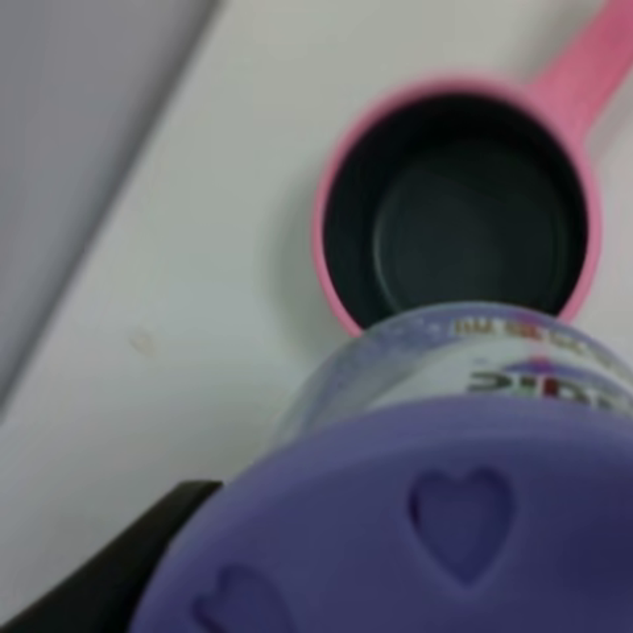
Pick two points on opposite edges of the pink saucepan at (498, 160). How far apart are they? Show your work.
Actual span ≈ 8.6 cm
Edge pixels: (362, 117), (597, 192)
Span in pixels = √((597 − 362)² + (192 − 117)²) = 247 px
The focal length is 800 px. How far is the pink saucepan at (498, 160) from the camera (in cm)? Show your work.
Depth = focal length × actual span / span in pixels = 800 × 8.6 / 247 = 27.9 cm
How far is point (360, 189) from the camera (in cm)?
29.8
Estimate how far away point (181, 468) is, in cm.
32.6
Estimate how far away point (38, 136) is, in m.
0.340
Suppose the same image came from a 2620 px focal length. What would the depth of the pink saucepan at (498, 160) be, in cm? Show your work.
Depth = focal length × actual span / span in pixels = 2620 × 8.6 / 247 = 91.2 cm
